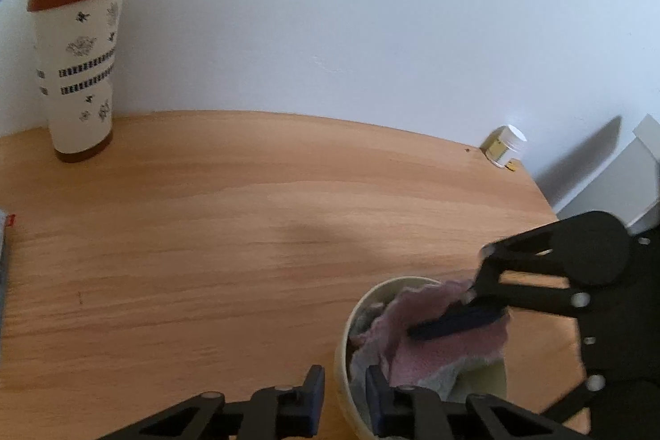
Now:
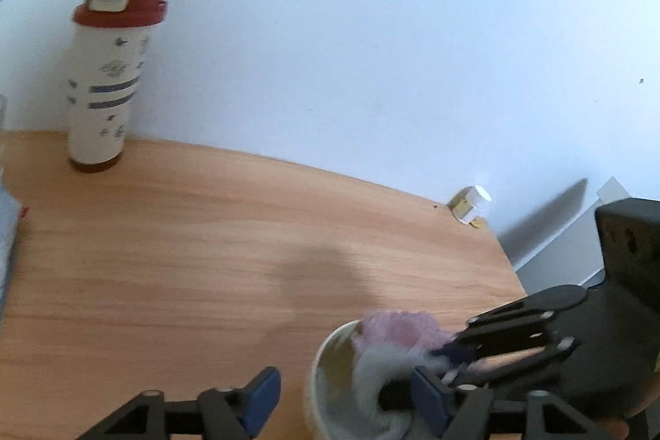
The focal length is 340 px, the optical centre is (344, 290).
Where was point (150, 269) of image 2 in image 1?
[153, 257]
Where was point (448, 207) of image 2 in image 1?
[481, 150]
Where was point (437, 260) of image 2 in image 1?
[475, 209]
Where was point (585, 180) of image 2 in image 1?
[619, 118]
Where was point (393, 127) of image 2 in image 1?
[413, 67]
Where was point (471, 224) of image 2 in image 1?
[507, 166]
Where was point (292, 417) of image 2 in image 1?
[325, 408]
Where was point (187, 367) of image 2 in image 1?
[202, 365]
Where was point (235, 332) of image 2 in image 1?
[254, 317]
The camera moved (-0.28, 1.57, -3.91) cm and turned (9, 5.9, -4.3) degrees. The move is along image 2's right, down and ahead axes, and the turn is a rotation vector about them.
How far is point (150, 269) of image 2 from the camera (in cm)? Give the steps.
Match in image 1: (153, 257)
Lens distortion: too large to triangulate
Estimated depth ≈ 24.8 cm
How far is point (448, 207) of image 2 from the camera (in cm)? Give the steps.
Match in image 1: (481, 150)
Lens distortion: too large to triangulate
Estimated depth ≈ 59.1 cm
